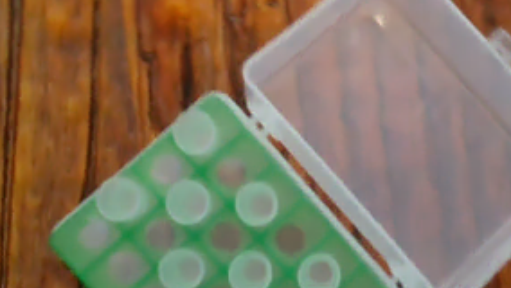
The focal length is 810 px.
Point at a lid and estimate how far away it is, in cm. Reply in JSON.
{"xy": [445, 161], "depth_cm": 43.7}
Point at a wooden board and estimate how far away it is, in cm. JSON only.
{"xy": [9, 18], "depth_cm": 43.9}
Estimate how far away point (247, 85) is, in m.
0.317
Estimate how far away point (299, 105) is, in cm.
43.7
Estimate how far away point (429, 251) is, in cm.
43.5
